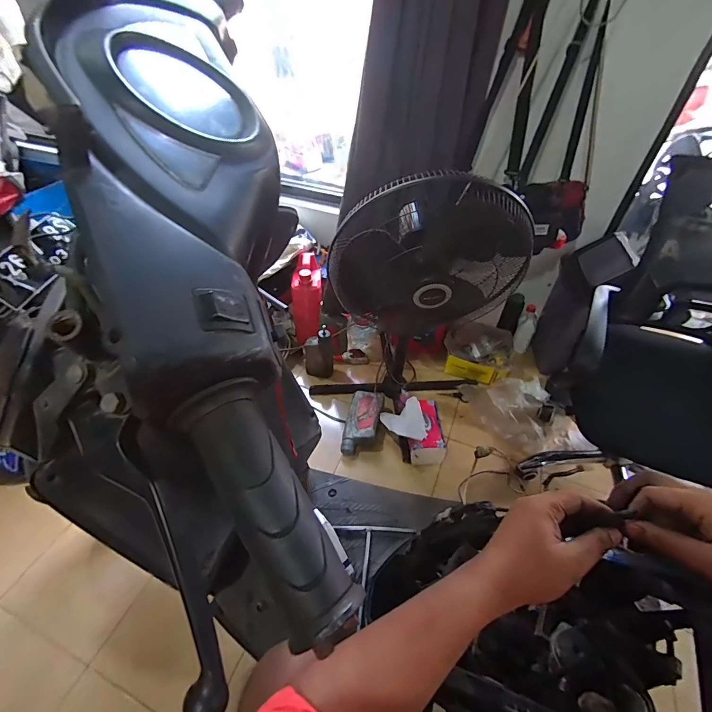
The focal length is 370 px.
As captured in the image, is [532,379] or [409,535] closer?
[409,535]

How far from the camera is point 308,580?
0.494 feet

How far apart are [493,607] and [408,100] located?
3.724ft

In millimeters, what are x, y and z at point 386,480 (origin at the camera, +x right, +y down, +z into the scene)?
(94, 378, 1123)

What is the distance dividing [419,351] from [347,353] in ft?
0.960

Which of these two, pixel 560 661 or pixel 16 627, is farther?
pixel 16 627

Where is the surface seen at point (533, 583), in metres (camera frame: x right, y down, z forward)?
(0.155, 0.198, 0.322)

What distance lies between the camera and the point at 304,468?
0.898 meters

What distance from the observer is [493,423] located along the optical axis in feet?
4.175

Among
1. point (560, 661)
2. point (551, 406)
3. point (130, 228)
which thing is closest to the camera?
point (130, 228)

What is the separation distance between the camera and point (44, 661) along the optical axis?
875 mm

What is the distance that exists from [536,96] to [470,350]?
0.802 metres

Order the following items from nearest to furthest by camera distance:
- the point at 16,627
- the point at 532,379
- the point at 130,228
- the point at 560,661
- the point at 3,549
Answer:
the point at 130,228 < the point at 560,661 < the point at 16,627 < the point at 3,549 < the point at 532,379

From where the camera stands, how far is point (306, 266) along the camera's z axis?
1391 millimetres

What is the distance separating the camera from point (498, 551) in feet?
1.118

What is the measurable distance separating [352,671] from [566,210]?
1.194 metres

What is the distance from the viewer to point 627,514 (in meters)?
0.339

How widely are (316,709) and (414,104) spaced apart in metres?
1.212

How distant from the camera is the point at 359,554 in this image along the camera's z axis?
0.745 metres

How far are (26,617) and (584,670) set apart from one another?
1.192 m

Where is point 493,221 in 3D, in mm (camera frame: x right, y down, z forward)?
(388, -382, 1048)

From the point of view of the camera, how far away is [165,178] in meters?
0.197

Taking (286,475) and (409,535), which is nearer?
(286,475)
